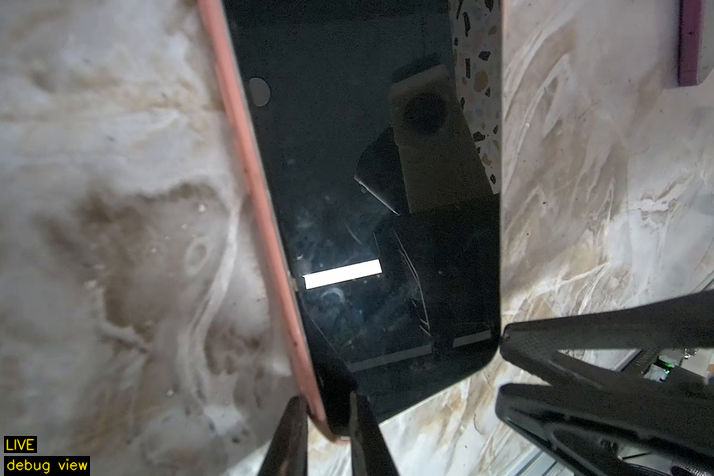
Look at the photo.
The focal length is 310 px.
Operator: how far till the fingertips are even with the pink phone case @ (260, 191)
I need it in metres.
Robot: About 0.008 metres
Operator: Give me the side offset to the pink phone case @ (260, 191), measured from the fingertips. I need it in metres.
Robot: 0.016 metres to the left
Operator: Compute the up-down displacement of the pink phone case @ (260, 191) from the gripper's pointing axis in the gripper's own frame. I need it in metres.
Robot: 0.065 metres up
